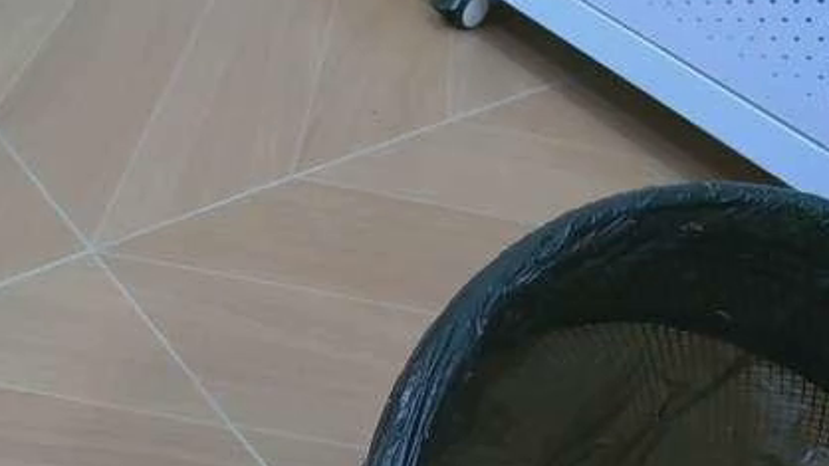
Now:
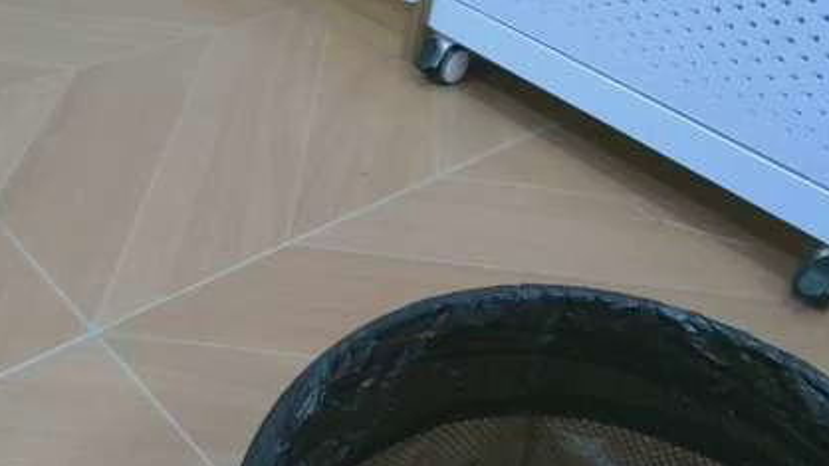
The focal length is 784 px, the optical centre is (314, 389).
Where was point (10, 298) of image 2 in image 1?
[7, 210]
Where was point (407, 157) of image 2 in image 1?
[420, 99]
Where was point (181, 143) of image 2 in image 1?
[190, 68]
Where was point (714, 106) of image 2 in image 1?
[736, 66]
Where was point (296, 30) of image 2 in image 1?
out of view
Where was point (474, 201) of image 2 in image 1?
[485, 148]
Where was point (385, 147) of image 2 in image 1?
[398, 88]
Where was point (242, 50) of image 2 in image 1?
out of view
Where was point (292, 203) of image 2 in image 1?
[300, 136]
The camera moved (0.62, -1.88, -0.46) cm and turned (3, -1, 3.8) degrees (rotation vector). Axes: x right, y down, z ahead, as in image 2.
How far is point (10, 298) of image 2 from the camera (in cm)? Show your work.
Match in image 1: (7, 210)
Lens distortion: small
Without the rotation = (7, 210) rotated by (-3, 1, -3.8) degrees = (16, 274)
Parallax in y = 274 - 298 = -24 px
Pixels from centre = 274 - 389 = -115 px
Depth = (focal length × move down - pixels from centre × move ahead) / parallax = (784 × (-1.88) - (-115) × (-0.46)) / (-24) = (-1473.92 - 52.9) / (-24) = -1526.82 / (-24) = 63.6 cm
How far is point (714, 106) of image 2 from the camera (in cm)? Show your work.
Match in image 1: (736, 66)
Lens distortion: small
Without the rotation = (736, 66) rotated by (-3, 1, -3.8) degrees = (724, 83)
Parallax in y = 83 - 106 = -23 px
Pixels from centre = 83 - 389 = -306 px
Depth = (focal length × move down - pixels from centre × move ahead) / parallax = (784 × (-1.88) - (-306) × (-0.46)) / (-23) = (-1473.92 - 140.76) / (-23) = -1614.68 / (-23) = 70.2 cm
